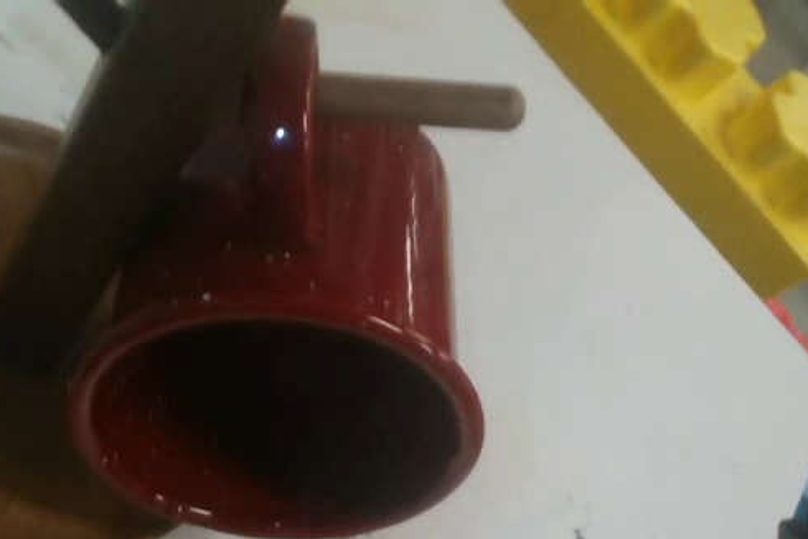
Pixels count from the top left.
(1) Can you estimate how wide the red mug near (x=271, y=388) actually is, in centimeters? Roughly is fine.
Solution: 9 cm
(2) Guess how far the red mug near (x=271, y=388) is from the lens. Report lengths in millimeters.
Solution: 311 mm
